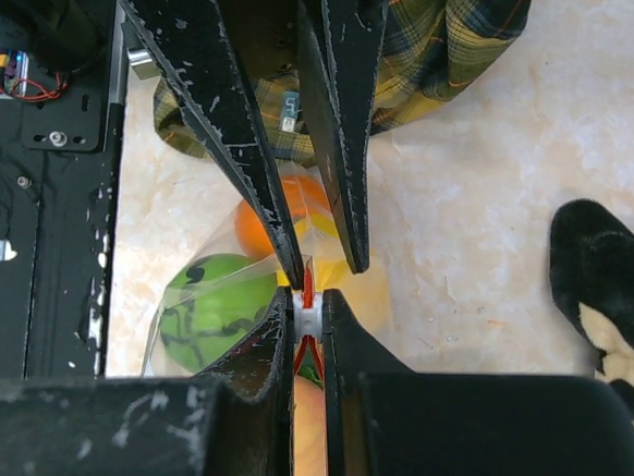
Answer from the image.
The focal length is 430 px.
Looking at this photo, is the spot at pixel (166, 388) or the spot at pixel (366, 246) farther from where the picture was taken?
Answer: The spot at pixel (366, 246).
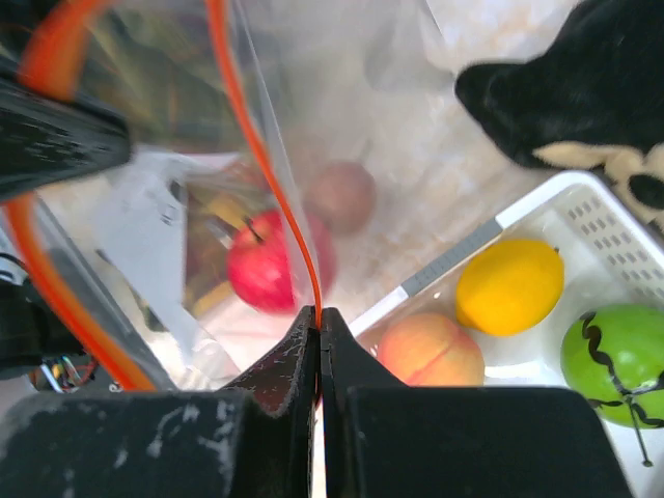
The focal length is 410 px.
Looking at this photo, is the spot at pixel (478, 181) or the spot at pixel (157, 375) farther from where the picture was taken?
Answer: The spot at pixel (157, 375).
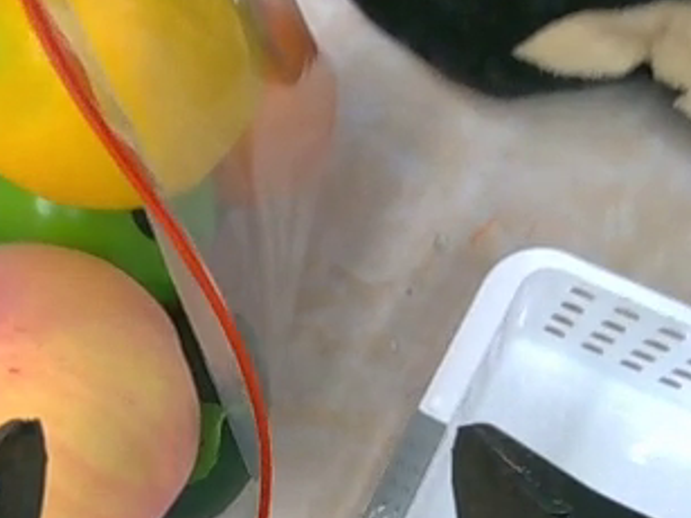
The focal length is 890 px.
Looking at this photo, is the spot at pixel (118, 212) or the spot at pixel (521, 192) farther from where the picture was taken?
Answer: The spot at pixel (521, 192).
